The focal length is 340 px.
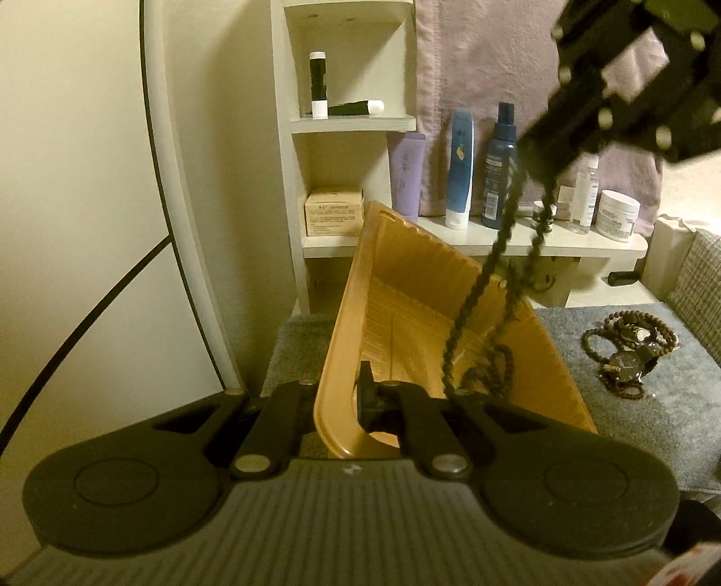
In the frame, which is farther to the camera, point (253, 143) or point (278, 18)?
point (253, 143)

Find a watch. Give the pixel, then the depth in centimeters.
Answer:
(631, 356), 27.2 centimeters

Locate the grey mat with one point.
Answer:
(631, 406)

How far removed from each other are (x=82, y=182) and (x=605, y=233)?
0.616 metres

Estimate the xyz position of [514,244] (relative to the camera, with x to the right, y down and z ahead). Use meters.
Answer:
(0.182, -0.050, 0.343)

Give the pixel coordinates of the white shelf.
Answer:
(495, 240)

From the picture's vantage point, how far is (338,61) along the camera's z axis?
31.9 centimetres

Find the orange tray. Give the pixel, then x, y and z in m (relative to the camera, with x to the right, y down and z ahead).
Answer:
(405, 287), at (0.051, -0.001, 0.327)

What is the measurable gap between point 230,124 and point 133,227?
175 millimetres

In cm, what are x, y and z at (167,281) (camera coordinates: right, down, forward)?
(-23.7, -0.9, 37.8)

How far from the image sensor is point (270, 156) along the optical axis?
0.387 metres

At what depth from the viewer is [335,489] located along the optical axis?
5.2 centimetres

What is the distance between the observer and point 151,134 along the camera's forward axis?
31.0cm

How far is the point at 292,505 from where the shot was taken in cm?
4.8

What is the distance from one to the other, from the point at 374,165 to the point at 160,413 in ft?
1.337

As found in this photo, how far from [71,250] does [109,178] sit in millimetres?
87

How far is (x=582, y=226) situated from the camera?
0.359m

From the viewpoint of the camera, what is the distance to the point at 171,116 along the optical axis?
31.3 centimetres

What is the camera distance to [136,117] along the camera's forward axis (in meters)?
0.276

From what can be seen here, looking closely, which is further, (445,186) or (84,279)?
(445,186)

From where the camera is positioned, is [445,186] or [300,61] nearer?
[300,61]
